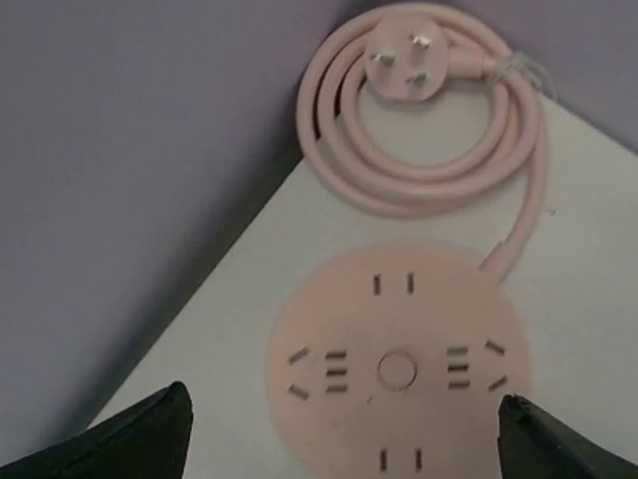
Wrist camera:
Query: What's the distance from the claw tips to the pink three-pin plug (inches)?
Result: Approximately 6.9 inches.
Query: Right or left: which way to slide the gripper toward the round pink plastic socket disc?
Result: The round pink plastic socket disc? right.
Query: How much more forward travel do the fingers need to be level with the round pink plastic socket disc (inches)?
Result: Close to 2.5 inches.
